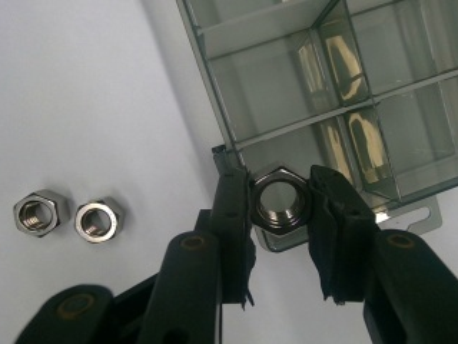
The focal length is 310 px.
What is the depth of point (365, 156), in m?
0.17
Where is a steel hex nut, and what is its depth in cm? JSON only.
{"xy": [281, 221], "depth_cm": 10.6}
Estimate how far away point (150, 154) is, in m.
0.17
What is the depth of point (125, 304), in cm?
6.2
